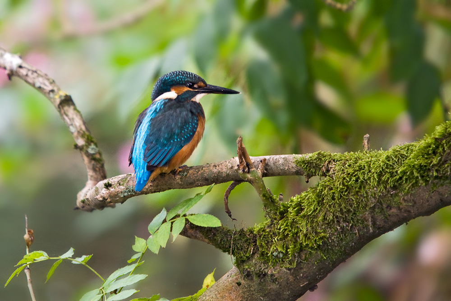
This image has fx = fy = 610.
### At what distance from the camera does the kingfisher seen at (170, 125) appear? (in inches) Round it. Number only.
24

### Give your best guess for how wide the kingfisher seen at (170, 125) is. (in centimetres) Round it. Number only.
6

